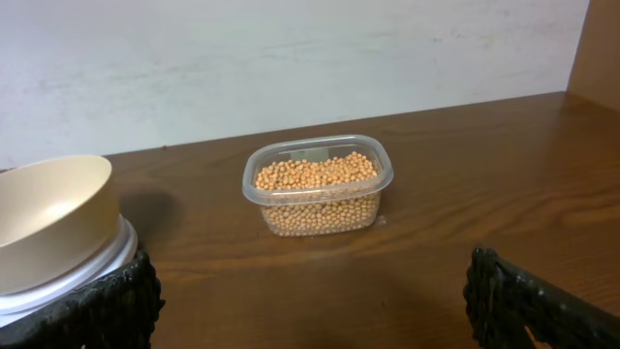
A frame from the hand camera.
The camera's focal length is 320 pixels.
whats the distance gripper tips -> the bowl at 59,198
A) 16.0 inches
B) 27.3 inches
A
